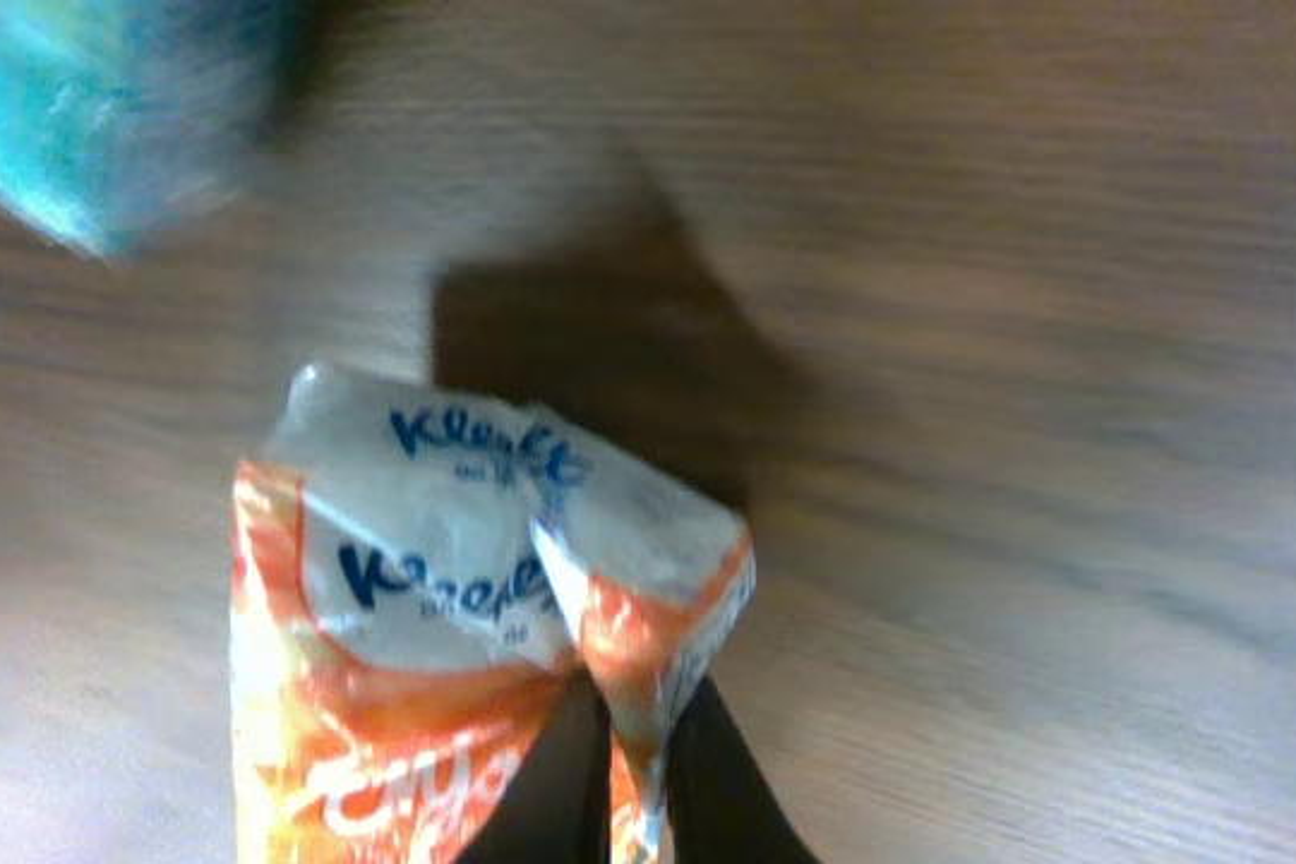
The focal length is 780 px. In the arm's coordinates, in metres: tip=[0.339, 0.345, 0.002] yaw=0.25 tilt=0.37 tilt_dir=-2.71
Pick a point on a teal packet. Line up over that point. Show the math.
Teal packet: pixel (90, 104)
Spot straight below the gripper: (652, 673)
Error right in the image ≈ -0.039 m
Error up in the image ≈ 0.069 m
Image right, in the arm's axes = (cos(yaw), sin(yaw)) = (cos(0.25), sin(0.25)) = (0.969, 0.247)
Image up, in the arm's axes = (-sin(yaw), cos(yaw)) = (-0.247, 0.969)
Move = error right × image right + error up × image up = -0.039 × (0.969, 0.247) + 0.069 × (-0.247, 0.969) = (-0.055, 0.057) m
New position = tip + move = (0.339, 0.345) + (-0.055, 0.057) = (0.284, 0.402) m
Length of the move = √((-0.055)² + 0.057²) = 0.079 m
Lined up before the move (within 0.02 m)? 0.079 ≥ 0.02, so no
